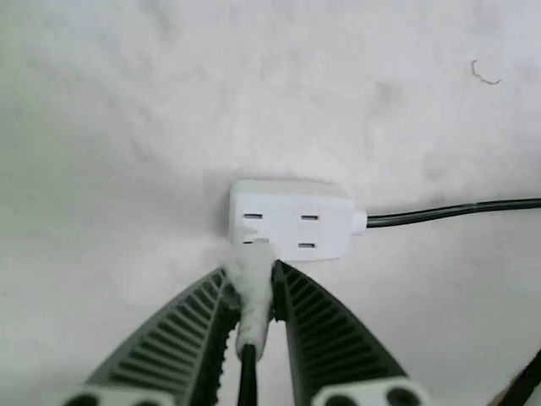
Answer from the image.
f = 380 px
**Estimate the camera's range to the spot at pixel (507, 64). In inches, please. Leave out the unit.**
5.5

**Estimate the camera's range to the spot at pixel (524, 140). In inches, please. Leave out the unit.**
5.9

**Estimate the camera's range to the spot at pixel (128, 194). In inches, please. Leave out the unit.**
6.3

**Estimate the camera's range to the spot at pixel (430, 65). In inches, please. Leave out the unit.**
5.4

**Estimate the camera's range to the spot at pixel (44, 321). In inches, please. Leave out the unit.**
7.4

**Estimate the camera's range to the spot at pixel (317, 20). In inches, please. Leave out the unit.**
5.2

